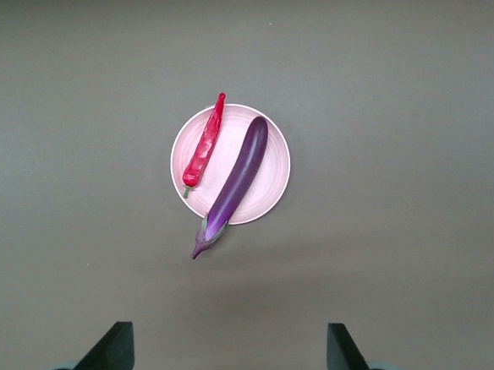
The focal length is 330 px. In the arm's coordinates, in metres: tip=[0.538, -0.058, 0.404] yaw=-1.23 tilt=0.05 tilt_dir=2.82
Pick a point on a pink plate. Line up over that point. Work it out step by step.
Pink plate: pixel (269, 185)
Going straight down, the gripper lands at: (252, 214)
Error right in the image ~ 0.028 m
Error up in the image ~ 0.047 m
Image right, in the arm's axes = (cos(yaw), sin(yaw)) = (cos(-1.23), sin(-1.23)) = (0.334, -0.942)
Image up, in the arm's axes = (-sin(yaw), cos(yaw)) = (0.942, 0.334)
Move = error right * image right + error up * image up = 0.028 * (0.334, -0.942) + 0.047 * (0.942, 0.334) = (0.054, -0.011) m
Target = tip + move = (0.538, -0.058) + (0.054, -0.011) = (0.592, -0.069) m
Distance to move = sqrt(0.054**2 + (-0.011)**2) = 0.055 m
Lined up before moving (within 0.02 m)? 0.055 >= 0.02, so no
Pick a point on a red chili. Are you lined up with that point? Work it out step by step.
Red chili: pixel (197, 164)
Going straight down, the gripper lands at: (252, 214)
Error right in the image ~ -0.089 m
Error up in the image ~ 0.086 m
Image right, in the arm's axes = (cos(yaw), sin(yaw)) = (cos(-1.23), sin(-1.23)) = (0.334, -0.942)
Image up, in the arm's axes = (-sin(yaw), cos(yaw)) = (0.942, 0.334)
Move = error right * image right + error up * image up = -0.089 * (0.334, -0.942) + 0.086 * (0.942, 0.334) = (0.051, 0.113) m
Target = tip + move = (0.538, -0.058) + (0.051, 0.113) = (0.589, 0.055) m
Distance to move = sqrt(0.051**2 + 0.113**2) = 0.124 m
Lined up (within 0.02 m)? 0.124 >= 0.02, so no
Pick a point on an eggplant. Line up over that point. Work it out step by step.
Eggplant: pixel (246, 166)
Going straight down, the gripper lands at: (252, 214)
Error right in the image ~ -0.008 m
Error up in the image ~ 0.080 m
Image right, in the arm's axes = (cos(yaw), sin(yaw)) = (cos(-1.23), sin(-1.23)) = (0.334, -0.942)
Image up, in the arm's axes = (-sin(yaw), cos(yaw)) = (0.942, 0.334)
Move = error right * image right + error up * image up = -0.008 * (0.334, -0.942) + 0.080 * (0.942, 0.334) = (0.073, 0.034) m
Target = tip + move = (0.538, -0.058) + (0.073, 0.034) = (0.611, -0.024) m
Distance to move = sqrt(0.073**2 + 0.034**2) = 0.081 m
Lined up before moving (within 0.02 m)? 0.081 >= 0.02, so no
